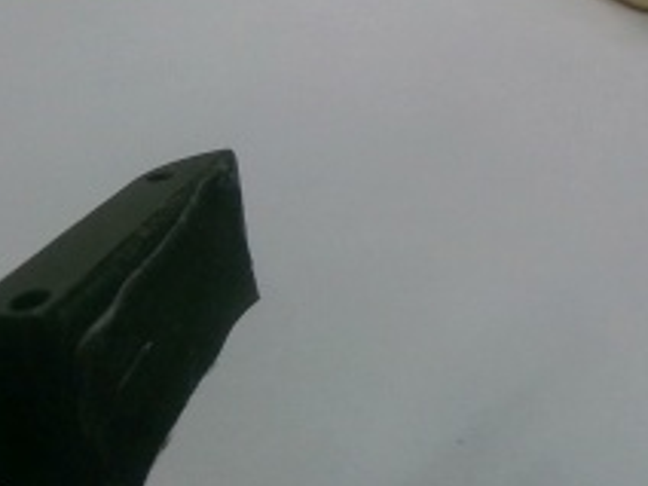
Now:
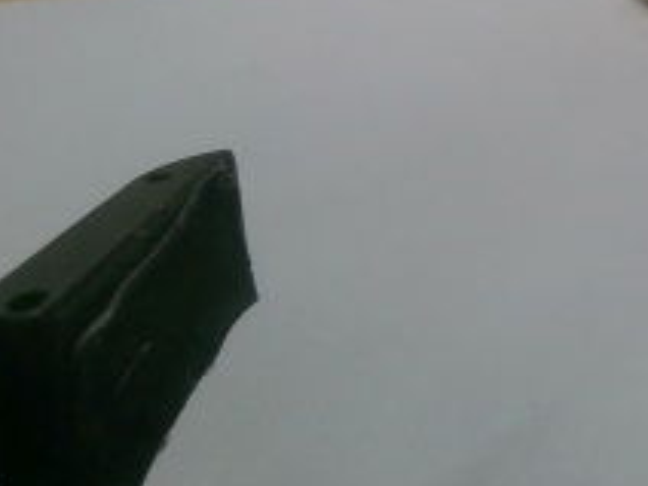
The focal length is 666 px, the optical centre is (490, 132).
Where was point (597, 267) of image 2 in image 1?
[534, 277]
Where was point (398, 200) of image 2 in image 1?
[318, 209]
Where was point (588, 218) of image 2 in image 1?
[525, 222]
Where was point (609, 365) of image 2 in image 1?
[546, 388]
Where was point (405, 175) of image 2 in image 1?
[325, 181]
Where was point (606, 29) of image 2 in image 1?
[547, 13]
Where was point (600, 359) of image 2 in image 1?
[536, 382]
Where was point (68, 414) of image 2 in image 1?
on the gripper
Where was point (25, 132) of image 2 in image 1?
out of view
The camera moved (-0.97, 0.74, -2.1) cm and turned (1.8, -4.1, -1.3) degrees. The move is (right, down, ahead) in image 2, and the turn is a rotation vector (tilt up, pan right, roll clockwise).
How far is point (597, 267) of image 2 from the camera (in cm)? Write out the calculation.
Match in image 1: (534, 277)
Lens distortion: small
Corrected for the turn = (534, 277) rotated by (-1.8, 4.1, 1.3) degrees = (579, 302)
Shift in y = 302 − 267 = 35 px
Pixels from centre = 302 − 132 = 170 px
Depth = (focal length × move down − pixels from centre × move ahead) ÷ shift = (666 × 0.74 − 170 × (-2.1)) ÷ 35 = (492.84 − (-357)) ÷ 35 = 849.84 ÷ 35 = 24.3 cm
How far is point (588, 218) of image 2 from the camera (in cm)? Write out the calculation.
Match in image 1: (525, 222)
Lens distortion: small
Corrected for the turn = (525, 222) rotated by (-1.8, 4.1, 1.3) degrees = (571, 245)
Shift in y = 245 − 218 = 27 px
Pixels from centre = 245 − 132 = 113 px
Depth = (focal length × move down − pixels from centre × move ahead) ÷ shift = (666 × 0.74 − 113 × (-2.1)) ÷ 27 = (492.84 − (-237.3)) ÷ 27 = 730.14 ÷ 27 = 27.0 cm
